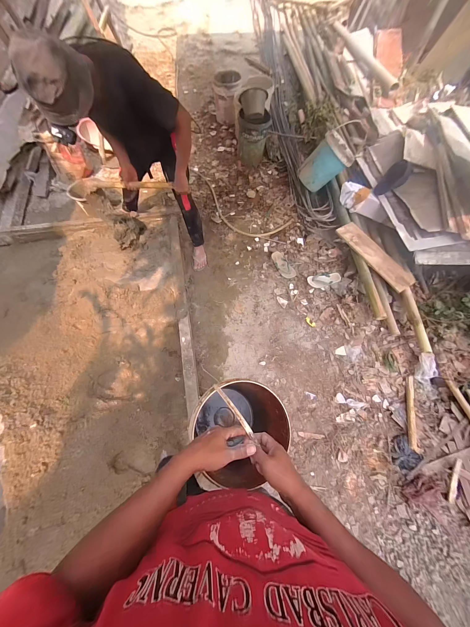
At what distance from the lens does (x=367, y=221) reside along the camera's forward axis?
1.837 metres

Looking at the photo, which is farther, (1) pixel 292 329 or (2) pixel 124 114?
(1) pixel 292 329

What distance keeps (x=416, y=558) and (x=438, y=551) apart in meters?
0.110

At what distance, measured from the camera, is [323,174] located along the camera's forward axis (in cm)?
191.5

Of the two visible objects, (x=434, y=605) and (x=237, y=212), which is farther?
(x=237, y=212)

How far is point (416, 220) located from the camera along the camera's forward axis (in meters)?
1.571

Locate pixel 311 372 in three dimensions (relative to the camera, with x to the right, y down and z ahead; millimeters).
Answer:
(493, 378, 1509)

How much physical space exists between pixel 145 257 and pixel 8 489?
1406 millimetres

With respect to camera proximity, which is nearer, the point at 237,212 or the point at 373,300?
the point at 373,300

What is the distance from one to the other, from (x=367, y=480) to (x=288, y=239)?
5.541 feet

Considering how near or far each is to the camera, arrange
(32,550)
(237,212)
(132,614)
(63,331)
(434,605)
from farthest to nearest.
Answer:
(237,212), (63,331), (434,605), (32,550), (132,614)

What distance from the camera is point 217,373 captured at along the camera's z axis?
151.7 centimetres

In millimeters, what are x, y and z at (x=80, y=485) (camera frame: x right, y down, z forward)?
(-714, 793, 1082)

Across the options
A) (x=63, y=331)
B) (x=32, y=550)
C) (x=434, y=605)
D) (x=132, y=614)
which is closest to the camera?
(x=132, y=614)

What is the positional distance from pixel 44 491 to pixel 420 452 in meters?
1.887

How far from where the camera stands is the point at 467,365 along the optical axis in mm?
1438

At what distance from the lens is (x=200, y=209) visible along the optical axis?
207.9cm

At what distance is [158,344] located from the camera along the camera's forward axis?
1.569 meters

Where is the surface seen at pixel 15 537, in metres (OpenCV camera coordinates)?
(-0.854, 0.871, 0.912)

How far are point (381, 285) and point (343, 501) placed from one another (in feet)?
4.277

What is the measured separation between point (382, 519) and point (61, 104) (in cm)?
229.2

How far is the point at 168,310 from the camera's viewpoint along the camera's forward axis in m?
1.618

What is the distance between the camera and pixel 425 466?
50.74 inches
